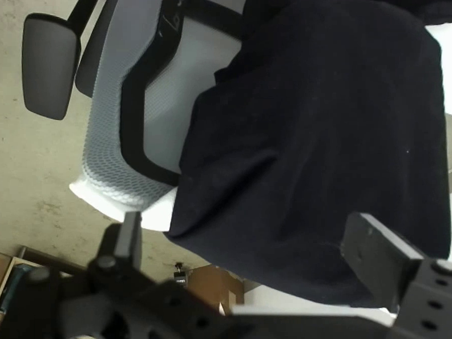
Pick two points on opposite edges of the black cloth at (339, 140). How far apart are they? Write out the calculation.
Actual span ≈ 16.9 cm
Edge pixels: (192, 115), (447, 159)
Apparent span = sqrt((447 - 192)^2 + (159 - 115)^2) = 259 px
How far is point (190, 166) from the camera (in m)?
0.239
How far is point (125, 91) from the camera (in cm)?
39.7
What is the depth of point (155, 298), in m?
0.092
